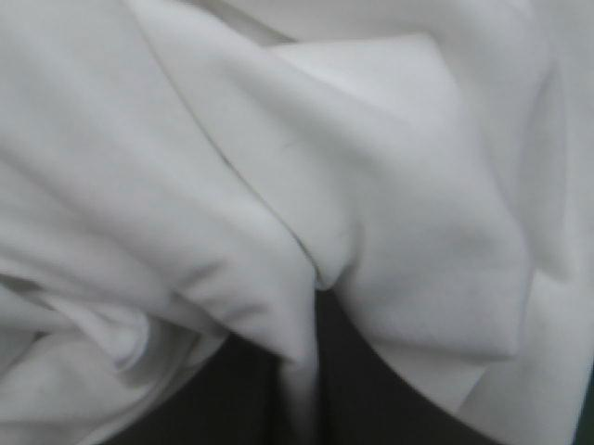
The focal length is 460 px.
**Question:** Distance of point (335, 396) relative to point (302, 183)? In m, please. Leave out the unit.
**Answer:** 0.046

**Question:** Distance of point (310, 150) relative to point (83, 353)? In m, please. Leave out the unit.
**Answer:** 0.071

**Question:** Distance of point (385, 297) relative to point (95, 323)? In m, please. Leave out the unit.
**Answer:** 0.065

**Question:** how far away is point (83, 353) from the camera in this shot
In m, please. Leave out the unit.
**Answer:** 0.108

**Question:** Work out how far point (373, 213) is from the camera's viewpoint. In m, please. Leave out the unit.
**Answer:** 0.103

